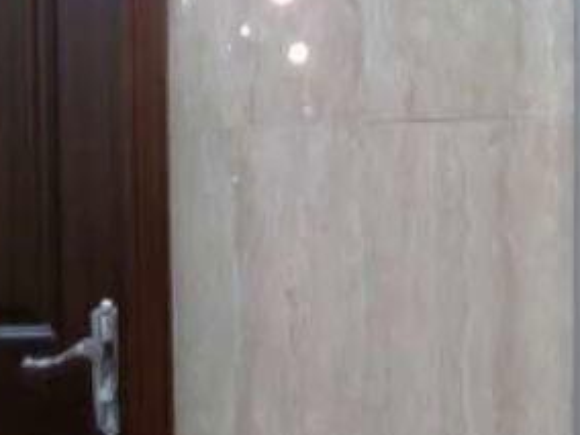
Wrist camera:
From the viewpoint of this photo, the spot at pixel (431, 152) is 0.819 meters away.
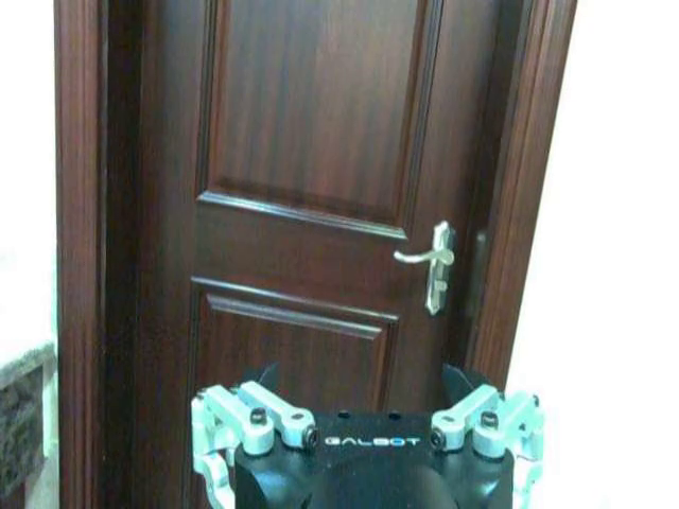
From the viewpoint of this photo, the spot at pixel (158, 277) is 0.713 meters away.
